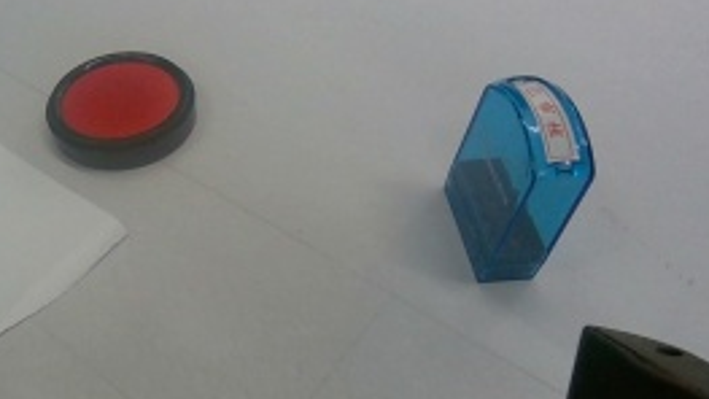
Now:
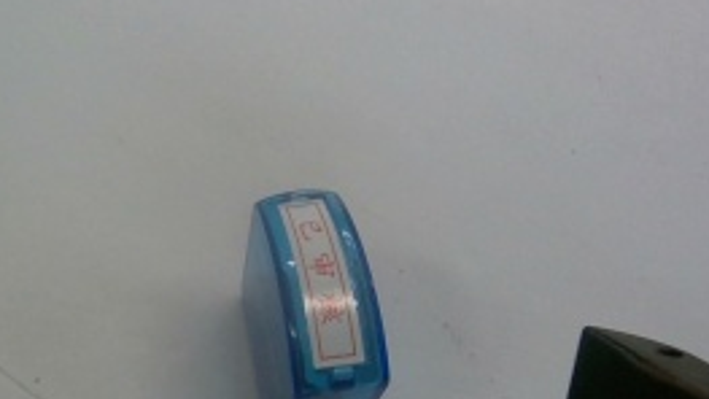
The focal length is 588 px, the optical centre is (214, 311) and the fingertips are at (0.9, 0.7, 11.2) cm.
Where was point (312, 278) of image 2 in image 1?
[540, 114]
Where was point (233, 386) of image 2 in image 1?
[444, 240]
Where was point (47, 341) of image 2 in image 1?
[303, 209]
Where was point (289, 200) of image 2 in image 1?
[514, 80]
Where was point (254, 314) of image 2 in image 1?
[458, 191]
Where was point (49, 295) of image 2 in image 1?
[301, 182]
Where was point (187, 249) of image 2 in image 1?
[400, 157]
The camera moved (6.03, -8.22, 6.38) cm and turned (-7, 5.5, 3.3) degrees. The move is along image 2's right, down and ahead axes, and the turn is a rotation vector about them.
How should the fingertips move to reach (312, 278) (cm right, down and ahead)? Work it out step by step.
Match in image 1: (540, 114)
Lens distortion: small
Corrected for the turn = (540, 114) rotated by (7, -5.5, -3.3) degrees = (470, 25)
Parallax in y = 25 - 278 = -253 px
Pixels from centre = 25 - 311 = -286 px
Depth = (focal length × move down - pixels from centre × move ahead) / parallax = (588 × (-8.22) - (-286) × 6.38) / (-253) = (-4833.36 - (-1824.68)) / (-253) = -3008.68 / (-253) = 11.9 cm
Right of the camera = (x - centre x) × depth / focal length = (312 - 214) × 11.9 / 588 = 2.0 cm
Down from the camera = (y - centre y) × depth / focal length = (278 - 311) × 11.9 / 588 = -0.7 cm
Offset = (right, down, depth) - fingertips = (2.0, -0.7, 11.9) - (0.9, 0.7, 11.2) = (1.1, -1.4, 0.7) cm
Is that point where the fingertips would close? maybe
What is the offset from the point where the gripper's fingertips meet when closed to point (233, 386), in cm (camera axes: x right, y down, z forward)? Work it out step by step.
Match in image 1: (444, 240)
Lens distortion: small
Corrected for the turn = (444, 240) rotated by (7, -5.5, -3.3) degrees = (379, 158)
Parallax in y = 158 - 386 = -228 px
Pixels from centre = 158 - 311 = -153 px
Depth = (focal length × move down - pixels from centre × move ahead) / parallax = (588 × (-8.22) - (-153) × 6.38) / (-228) = (-4833.36 - (-976.14)) / (-228) = -3857.22 / (-228) = 16.9 cm
Right of the camera = (x - centre x) × depth / focal length = (233 - 214) × 16.9 / 588 = 0.5 cm
Down from the camera = (y - centre y) × depth / focal length = (386 - 311) × 16.9 / 588 = 2.2 cm
Offset = (right, down, depth) - fingertips = (0.5, 2.2, 16.9) - (0.9, 0.7, 11.2) = (-0.4, 1.5, 5.7) cm
Is that point where the fingertips would close? no
